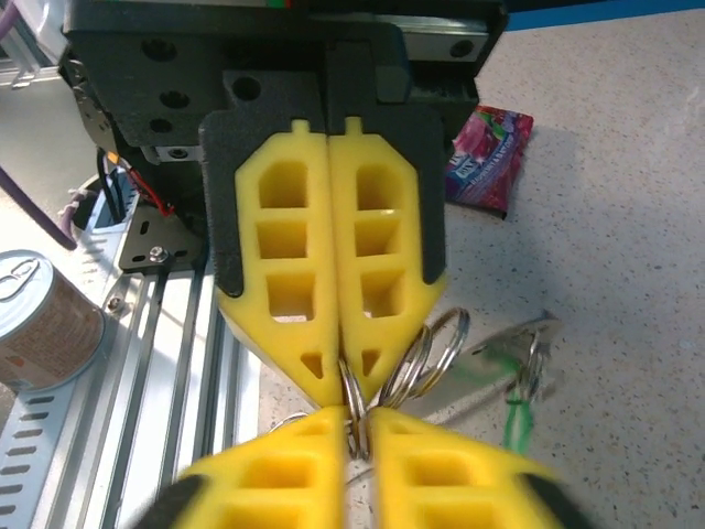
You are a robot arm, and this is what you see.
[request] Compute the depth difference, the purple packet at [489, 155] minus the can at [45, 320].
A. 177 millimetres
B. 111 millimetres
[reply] B. 111 millimetres
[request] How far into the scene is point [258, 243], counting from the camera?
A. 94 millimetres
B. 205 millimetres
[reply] A. 94 millimetres
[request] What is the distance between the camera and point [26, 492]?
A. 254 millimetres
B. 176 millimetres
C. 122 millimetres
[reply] A. 254 millimetres
